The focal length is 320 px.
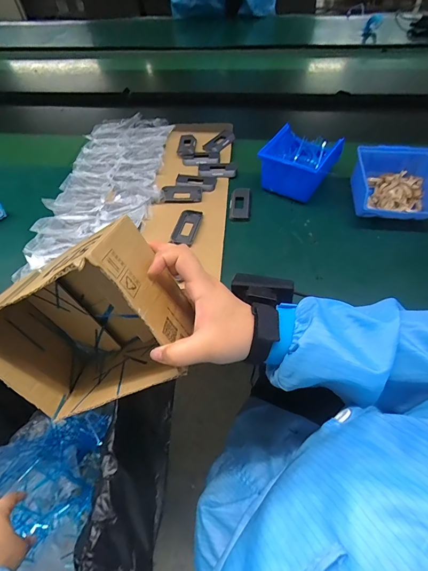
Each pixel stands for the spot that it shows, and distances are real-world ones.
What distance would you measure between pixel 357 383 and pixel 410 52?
1.008 meters

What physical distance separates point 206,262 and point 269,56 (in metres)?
0.868

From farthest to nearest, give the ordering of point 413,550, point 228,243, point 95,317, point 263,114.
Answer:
point 263,114 > point 228,243 > point 95,317 > point 413,550

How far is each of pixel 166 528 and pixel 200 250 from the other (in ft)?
2.817

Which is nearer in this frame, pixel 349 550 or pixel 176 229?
pixel 349 550

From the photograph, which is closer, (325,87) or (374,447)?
(374,447)

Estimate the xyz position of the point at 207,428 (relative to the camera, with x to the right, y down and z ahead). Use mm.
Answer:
(-20, 472, 1054)

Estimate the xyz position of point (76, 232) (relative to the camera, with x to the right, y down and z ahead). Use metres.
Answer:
(-0.229, -0.089, 0.533)

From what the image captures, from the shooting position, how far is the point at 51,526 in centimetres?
53.9

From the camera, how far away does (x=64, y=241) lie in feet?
1.715

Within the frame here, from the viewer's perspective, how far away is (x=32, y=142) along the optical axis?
0.748 m

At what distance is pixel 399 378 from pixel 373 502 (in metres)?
0.134

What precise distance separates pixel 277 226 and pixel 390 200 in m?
0.188

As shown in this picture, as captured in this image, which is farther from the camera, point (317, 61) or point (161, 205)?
point (317, 61)

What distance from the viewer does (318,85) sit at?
2.882ft

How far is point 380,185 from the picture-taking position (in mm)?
550

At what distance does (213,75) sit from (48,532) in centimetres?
136.2

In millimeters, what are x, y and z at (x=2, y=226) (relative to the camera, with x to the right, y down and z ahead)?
(-380, -106, 576)

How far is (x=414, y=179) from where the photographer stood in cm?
53.7

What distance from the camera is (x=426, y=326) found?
299 mm

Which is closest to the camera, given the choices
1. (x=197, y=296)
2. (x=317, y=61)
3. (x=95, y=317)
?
(x=197, y=296)

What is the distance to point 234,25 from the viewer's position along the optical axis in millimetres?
1251

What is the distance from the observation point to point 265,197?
574 millimetres
